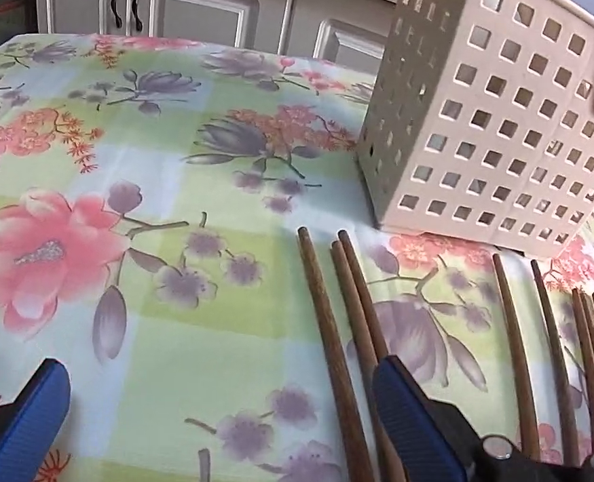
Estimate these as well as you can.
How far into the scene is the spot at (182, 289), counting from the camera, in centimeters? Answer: 16.6 cm or so.
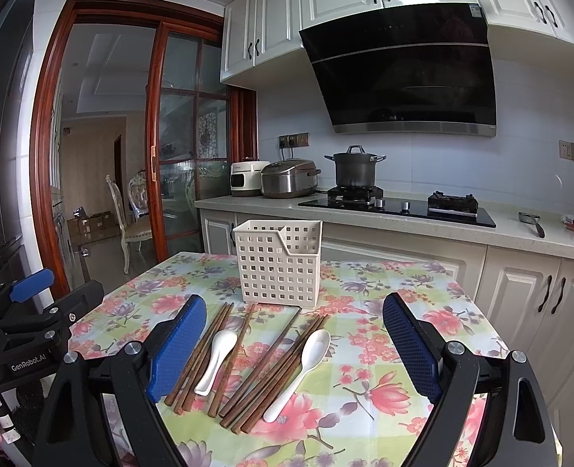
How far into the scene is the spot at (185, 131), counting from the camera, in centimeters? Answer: 150.3 cm or so.
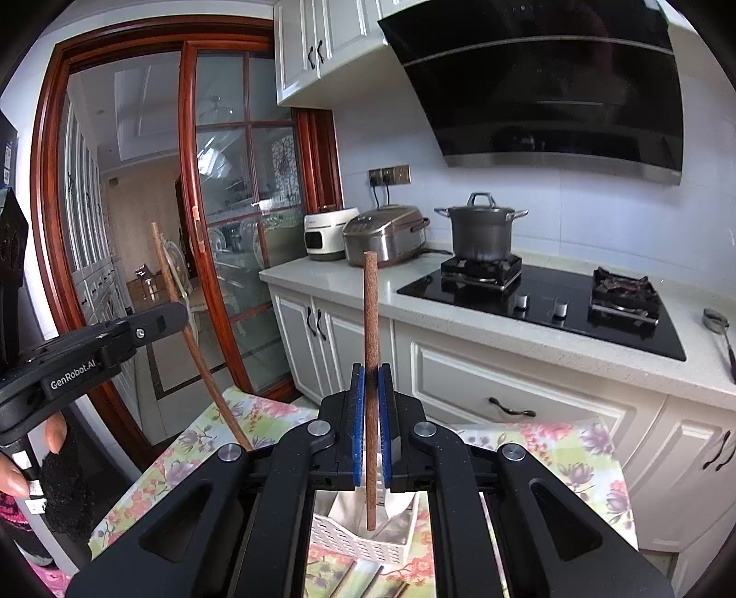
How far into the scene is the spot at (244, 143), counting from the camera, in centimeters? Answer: 119.8 cm or so.
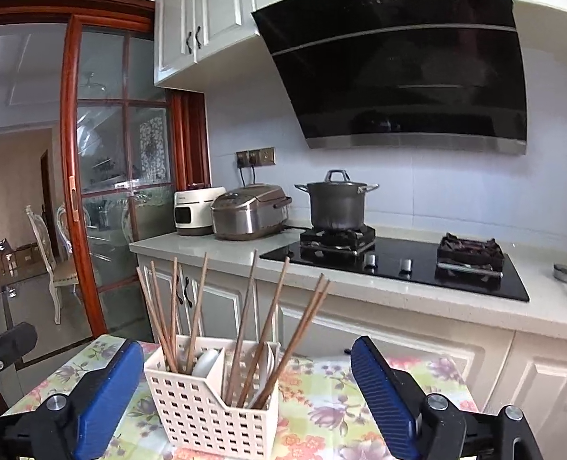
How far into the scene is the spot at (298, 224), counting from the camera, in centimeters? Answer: 144.0 cm or so.
